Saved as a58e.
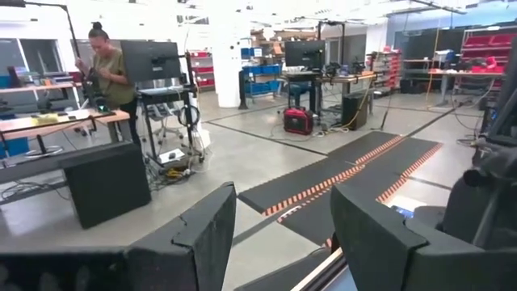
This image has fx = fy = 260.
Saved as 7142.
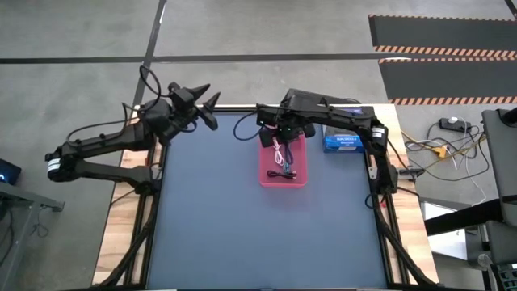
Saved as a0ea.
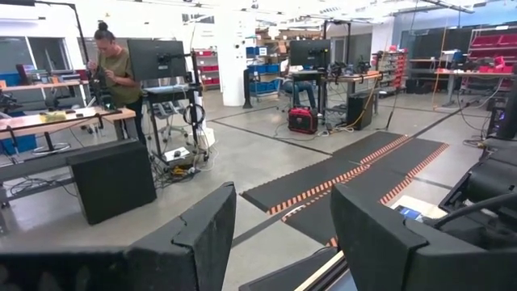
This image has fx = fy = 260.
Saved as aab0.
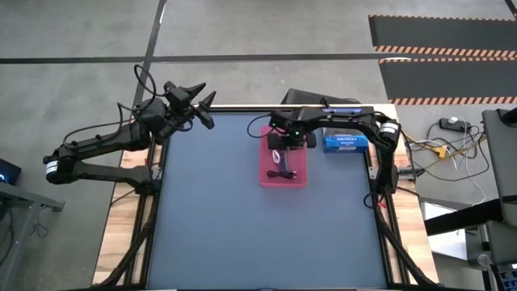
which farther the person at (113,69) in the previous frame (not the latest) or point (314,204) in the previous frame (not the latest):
The person at (113,69) in the previous frame (not the latest).
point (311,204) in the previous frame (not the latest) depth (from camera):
2.33 metres.
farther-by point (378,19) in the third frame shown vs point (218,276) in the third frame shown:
5.06 metres.
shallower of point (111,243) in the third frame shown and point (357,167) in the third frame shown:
Point (111,243) in the third frame shown.
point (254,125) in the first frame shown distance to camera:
4.81 metres.
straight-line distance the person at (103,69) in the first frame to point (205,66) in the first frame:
3.45 metres.
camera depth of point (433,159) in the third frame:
2.99 metres.
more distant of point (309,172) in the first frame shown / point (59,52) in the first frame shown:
Point (59,52) in the first frame shown.
